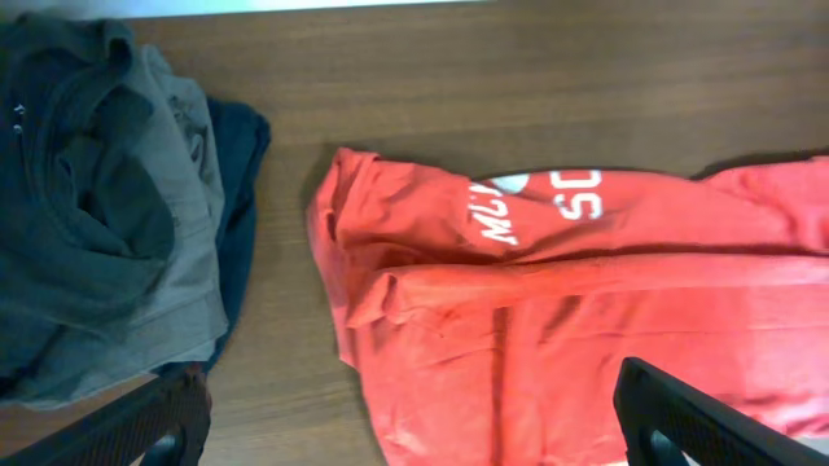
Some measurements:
Which side of the fingers is the T-shirt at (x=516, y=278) on, and how far over? Reply in plain English.
Measured sideways from the fingers, the position of the T-shirt is 3.8 in right.

What distance lies between the grey garment at (x=176, y=324) and the tips of the gripper? Reply in plain English.
The gap from the gripper tips to the grey garment at (x=176, y=324) is around 11.7 in.

How far is the T-shirt beyond where the jaws currently end, along the gripper axis? Reply in plain English.
Counting only the direction the gripper points, the T-shirt is ahead of the jaw tips by 10.8 in.

